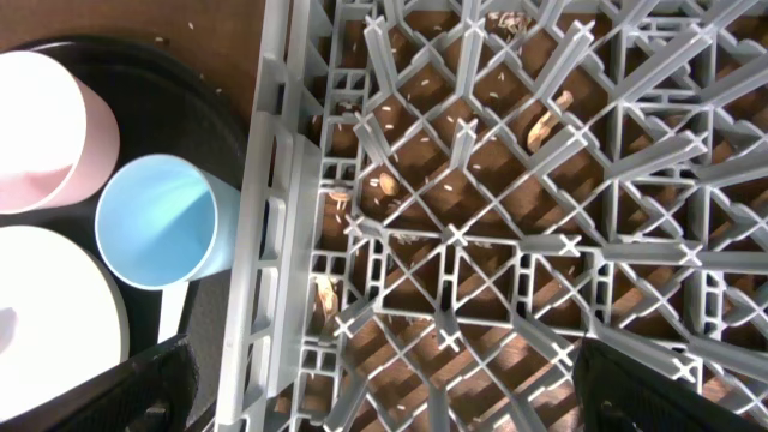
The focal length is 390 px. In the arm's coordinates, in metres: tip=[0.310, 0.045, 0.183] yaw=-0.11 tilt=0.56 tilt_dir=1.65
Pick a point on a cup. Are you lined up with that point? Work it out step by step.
Cup: pixel (169, 208)
Spot straight below the gripper: (412, 295)
Gap right in the picture ≈ -0.165 m
Gap up in the picture ≈ 0.059 m
Picture right, in the arm's axes = (cos(yaw), sin(yaw)) = (cos(-0.11), sin(-0.11)) = (0.994, -0.110)
Picture up, in the arm's axes = (-sin(yaw), cos(yaw)) = (0.110, 0.994)
Move = gap right × picture right + gap up × picture up = -0.165 × (0.994, -0.110) + 0.059 × (0.110, 0.994) = (-0.158, 0.077) m
Target = tip + move = (0.310, 0.045) + (-0.158, 0.077) = (0.152, 0.122) m
Distance to move = √((-0.158)² + 0.077²) = 0.176 m
Lined up (within 0.02 m)? 0.176 ≥ 0.02, so no
